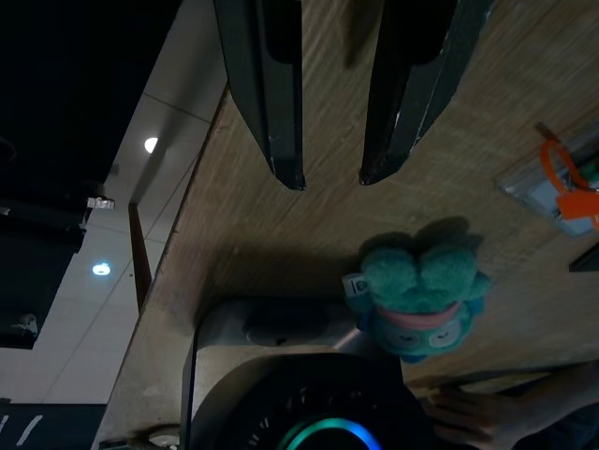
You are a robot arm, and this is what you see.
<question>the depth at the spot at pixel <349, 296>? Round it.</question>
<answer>approx. 25 cm</answer>
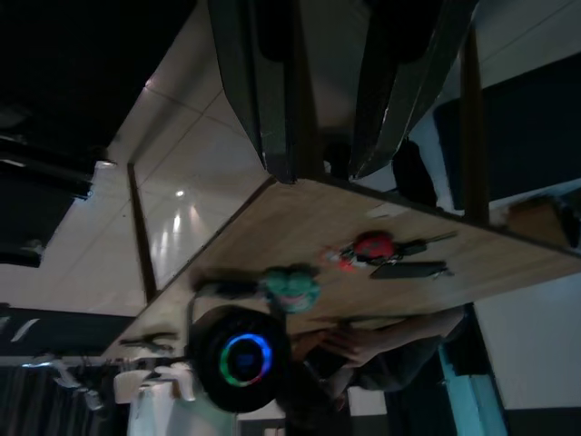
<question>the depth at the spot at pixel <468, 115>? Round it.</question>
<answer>approx. 77 cm</answer>
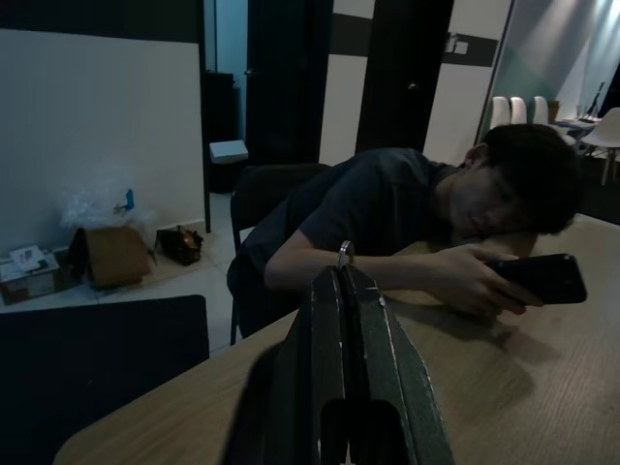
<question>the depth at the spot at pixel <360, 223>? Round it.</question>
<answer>approx. 69 cm</answer>
